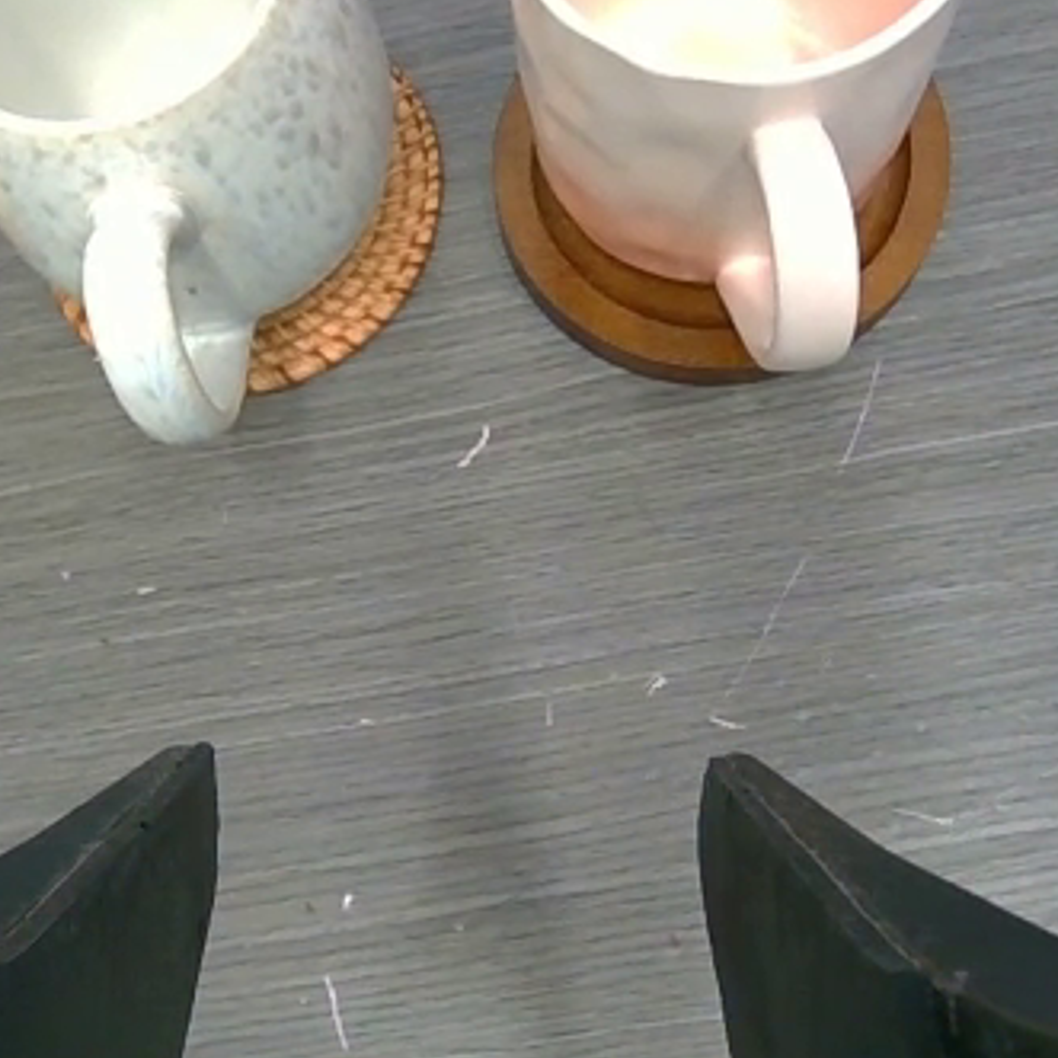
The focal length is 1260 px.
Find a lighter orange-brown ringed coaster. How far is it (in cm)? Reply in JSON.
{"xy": [314, 334], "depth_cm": 31.1}
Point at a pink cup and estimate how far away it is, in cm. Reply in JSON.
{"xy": [733, 7], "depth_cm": 26.5}
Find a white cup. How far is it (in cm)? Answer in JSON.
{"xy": [145, 39], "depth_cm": 28.3}
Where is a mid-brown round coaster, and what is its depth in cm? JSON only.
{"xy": [663, 327], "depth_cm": 29.4}
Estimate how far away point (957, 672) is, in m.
0.282
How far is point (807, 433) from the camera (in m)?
0.297
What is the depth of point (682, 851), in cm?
28.2
